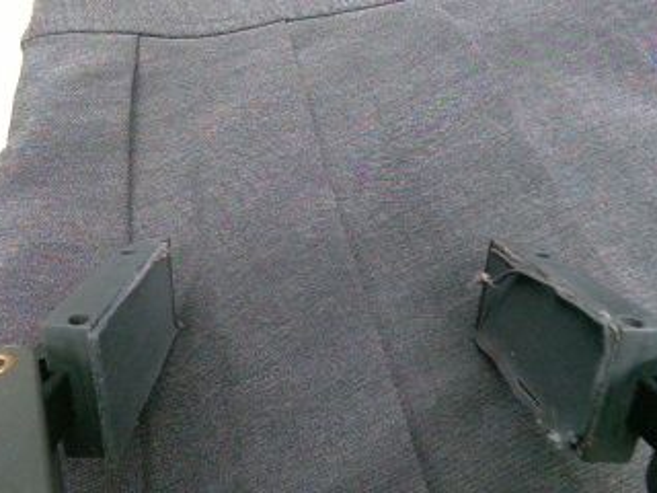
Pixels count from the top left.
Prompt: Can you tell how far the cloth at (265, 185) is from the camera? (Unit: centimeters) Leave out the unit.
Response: 12.2

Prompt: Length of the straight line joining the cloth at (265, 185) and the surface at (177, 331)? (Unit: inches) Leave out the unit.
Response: 1.9

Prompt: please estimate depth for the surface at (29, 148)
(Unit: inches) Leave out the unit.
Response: 4.6

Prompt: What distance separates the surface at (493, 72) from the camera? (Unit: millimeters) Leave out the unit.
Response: 152

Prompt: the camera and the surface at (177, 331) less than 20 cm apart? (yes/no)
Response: Yes.

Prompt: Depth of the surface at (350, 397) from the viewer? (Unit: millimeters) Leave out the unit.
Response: 98

